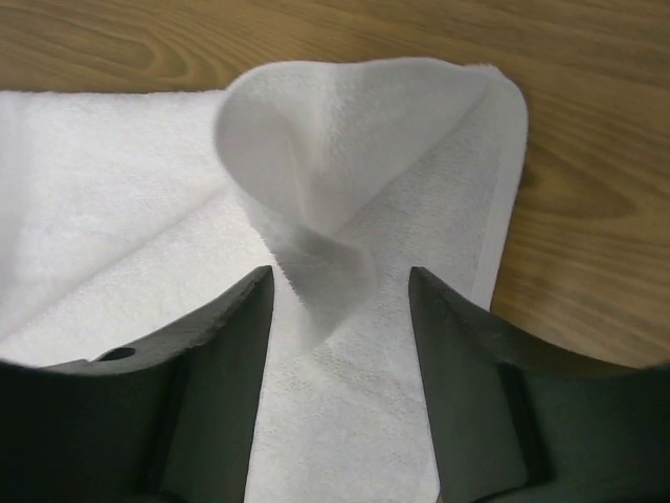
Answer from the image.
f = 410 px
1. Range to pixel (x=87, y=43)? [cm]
approximately 26.5 cm
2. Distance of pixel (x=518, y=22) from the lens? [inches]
approximately 6.6 in
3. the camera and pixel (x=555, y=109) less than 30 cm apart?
yep
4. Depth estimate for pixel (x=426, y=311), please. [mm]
approximately 120 mm
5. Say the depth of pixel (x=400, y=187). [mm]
approximately 182 mm
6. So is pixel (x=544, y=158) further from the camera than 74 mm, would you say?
yep
